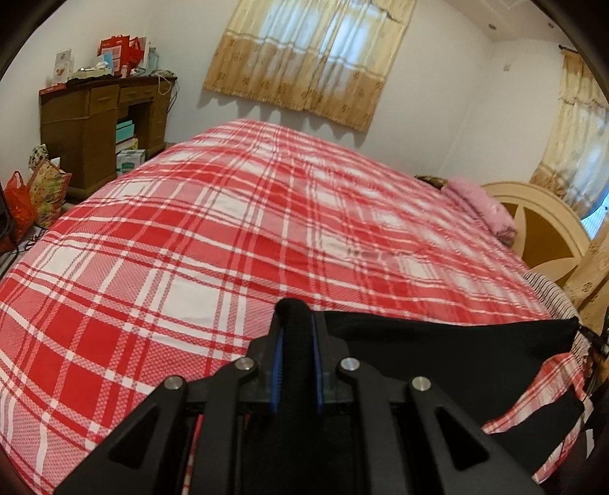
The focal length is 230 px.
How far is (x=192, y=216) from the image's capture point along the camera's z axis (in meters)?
0.253

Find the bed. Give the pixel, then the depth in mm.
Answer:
(212, 236), 242 mm

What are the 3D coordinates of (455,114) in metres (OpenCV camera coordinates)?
(1.639, -1.507, 1.644)

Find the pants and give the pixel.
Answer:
(449, 361)

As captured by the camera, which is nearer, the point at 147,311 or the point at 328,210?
the point at 147,311

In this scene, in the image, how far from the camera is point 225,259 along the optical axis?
22.6 centimetres

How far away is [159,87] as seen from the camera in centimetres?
124.7

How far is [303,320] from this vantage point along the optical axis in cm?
11.9

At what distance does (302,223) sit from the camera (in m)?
0.347

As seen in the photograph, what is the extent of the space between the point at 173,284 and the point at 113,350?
0.079 metres

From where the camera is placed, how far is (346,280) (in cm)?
28.8

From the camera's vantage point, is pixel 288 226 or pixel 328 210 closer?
pixel 288 226

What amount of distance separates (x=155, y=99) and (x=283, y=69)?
1.093m

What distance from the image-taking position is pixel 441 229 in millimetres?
643

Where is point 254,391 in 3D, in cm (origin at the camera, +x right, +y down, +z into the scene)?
(-1.4, 4.3, 6.6)

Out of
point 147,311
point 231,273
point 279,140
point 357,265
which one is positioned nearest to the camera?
point 147,311

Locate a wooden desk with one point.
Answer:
(95, 125)

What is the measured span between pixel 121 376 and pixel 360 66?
7.534ft

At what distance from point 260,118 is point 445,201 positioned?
1650 mm

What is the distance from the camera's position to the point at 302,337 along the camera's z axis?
4.43 inches
